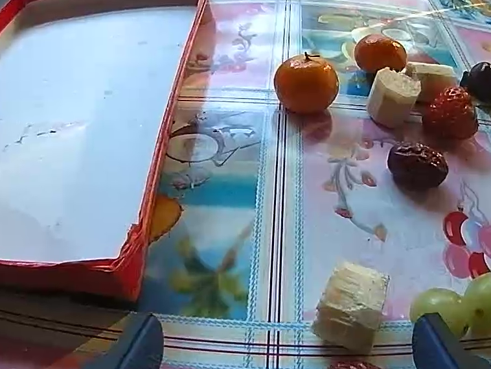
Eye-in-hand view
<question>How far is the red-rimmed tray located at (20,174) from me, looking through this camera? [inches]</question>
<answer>7.3 inches</answer>
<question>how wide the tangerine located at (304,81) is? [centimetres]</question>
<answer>3.6 centimetres</answer>
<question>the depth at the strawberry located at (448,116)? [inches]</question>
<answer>8.1 inches</answer>
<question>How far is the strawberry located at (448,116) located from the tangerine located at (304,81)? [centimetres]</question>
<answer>8.3 centimetres</answer>
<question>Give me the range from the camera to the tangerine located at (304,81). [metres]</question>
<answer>0.208 metres</answer>
